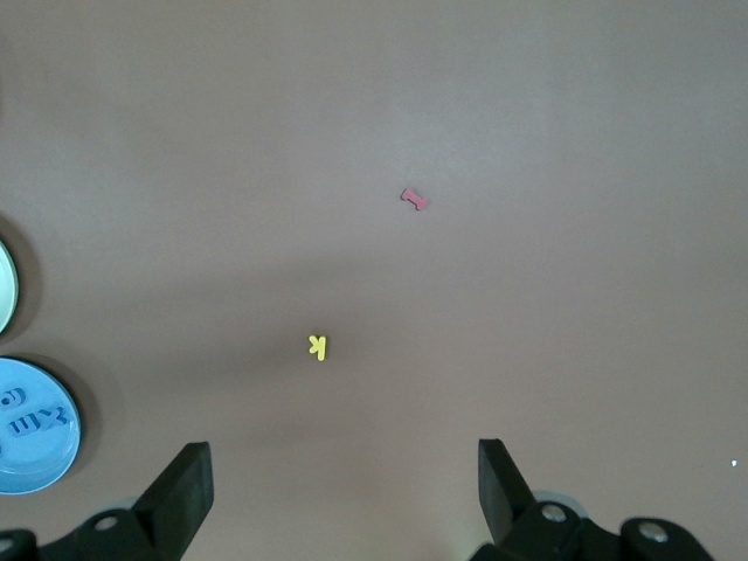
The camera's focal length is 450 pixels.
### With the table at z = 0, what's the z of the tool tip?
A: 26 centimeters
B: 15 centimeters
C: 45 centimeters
C

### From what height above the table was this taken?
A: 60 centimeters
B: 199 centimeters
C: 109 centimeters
A

